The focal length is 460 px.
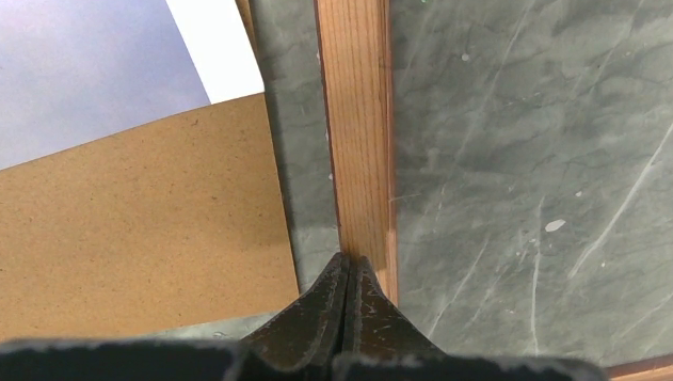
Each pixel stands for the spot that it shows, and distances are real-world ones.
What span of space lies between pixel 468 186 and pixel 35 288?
0.150 metres

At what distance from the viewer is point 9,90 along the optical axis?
0.124m

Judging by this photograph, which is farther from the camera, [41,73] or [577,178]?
[577,178]

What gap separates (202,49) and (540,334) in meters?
0.190

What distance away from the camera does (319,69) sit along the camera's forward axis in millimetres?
137

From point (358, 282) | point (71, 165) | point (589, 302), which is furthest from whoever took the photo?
point (589, 302)

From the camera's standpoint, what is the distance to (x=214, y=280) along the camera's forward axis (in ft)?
0.540

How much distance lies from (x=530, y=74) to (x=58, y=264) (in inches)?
6.44

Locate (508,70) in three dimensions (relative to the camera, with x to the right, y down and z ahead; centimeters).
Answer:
(5.5, -3.8, 14.4)

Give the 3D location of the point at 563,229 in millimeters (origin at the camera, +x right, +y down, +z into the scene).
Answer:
(92, 16, 180)

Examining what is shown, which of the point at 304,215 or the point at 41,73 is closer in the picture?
the point at 41,73

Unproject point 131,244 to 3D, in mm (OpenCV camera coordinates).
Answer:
(-66, 18, 153)

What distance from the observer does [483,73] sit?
0.470 feet

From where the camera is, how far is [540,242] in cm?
18.2

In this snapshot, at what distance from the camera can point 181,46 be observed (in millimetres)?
124

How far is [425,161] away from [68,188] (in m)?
0.110

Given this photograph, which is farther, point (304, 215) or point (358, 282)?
point (304, 215)

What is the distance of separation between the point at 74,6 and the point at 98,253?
7.5 cm

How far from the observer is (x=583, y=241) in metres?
0.185

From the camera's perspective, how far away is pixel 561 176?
0.167 m

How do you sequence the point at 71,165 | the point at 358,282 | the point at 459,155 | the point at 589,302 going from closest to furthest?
the point at 358,282, the point at 71,165, the point at 459,155, the point at 589,302

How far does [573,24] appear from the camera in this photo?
0.455 feet

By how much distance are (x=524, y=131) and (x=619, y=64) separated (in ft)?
0.122
